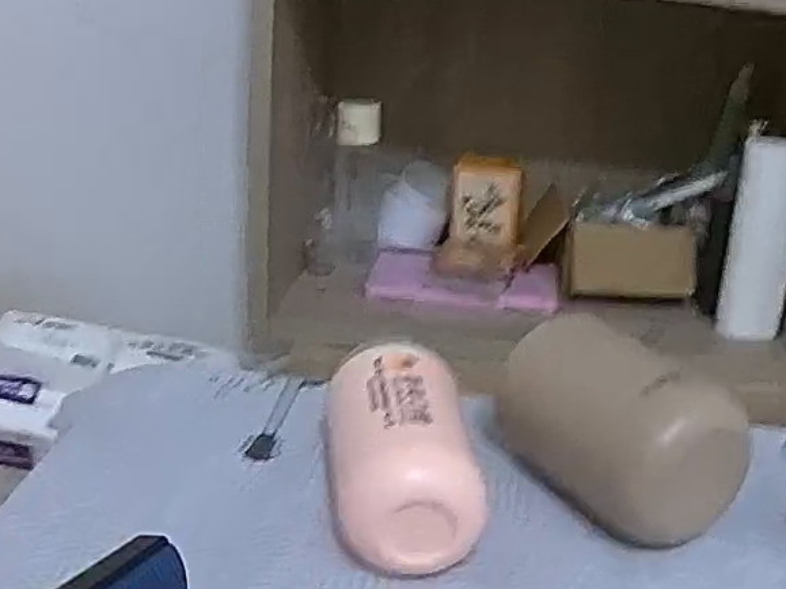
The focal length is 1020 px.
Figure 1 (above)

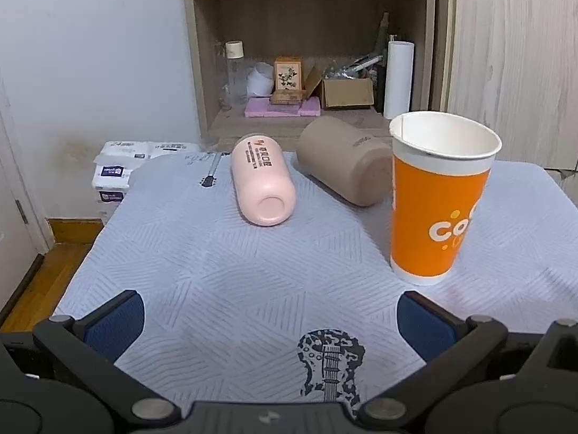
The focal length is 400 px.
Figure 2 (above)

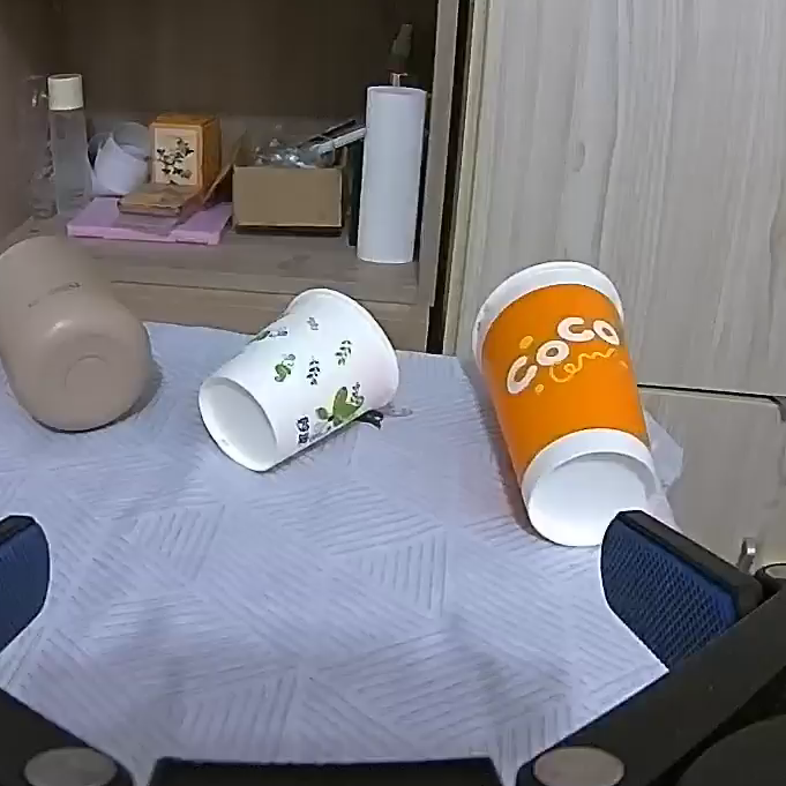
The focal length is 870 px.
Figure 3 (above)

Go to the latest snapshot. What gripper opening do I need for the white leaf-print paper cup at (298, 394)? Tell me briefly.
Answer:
The white leaf-print paper cup at (298, 394) is roughly 60mm across.
